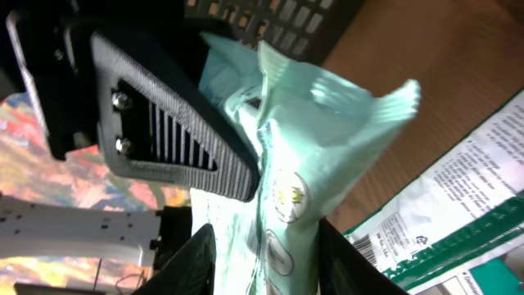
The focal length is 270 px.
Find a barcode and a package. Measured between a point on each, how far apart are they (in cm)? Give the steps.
Barcode: at (363, 242), depth ≈ 25.6 cm
Package: at (444, 228), depth ≈ 19.0 cm
Difference across the image ≈ 4.8 cm
Depth difference = 25.6 - 19.0 = 6.6 cm
Distance = √(difference across the image² + depth difference²) = √(4.8² + 6.6²) = 8.2 cm
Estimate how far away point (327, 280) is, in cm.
7.6
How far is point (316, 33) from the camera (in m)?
0.38
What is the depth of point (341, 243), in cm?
7.4
